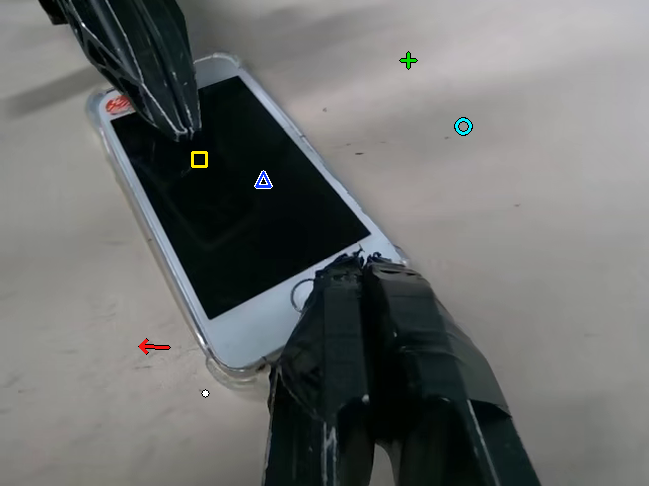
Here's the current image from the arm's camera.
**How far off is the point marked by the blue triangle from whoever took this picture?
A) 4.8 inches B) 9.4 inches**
A) 4.8 inches

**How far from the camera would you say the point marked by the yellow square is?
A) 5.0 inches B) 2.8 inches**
A) 5.0 inches

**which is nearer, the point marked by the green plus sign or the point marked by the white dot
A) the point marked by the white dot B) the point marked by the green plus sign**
A) the point marked by the white dot

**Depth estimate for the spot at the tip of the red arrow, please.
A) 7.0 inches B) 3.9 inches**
B) 3.9 inches

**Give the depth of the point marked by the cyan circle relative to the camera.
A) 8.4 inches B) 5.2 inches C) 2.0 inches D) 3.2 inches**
B) 5.2 inches

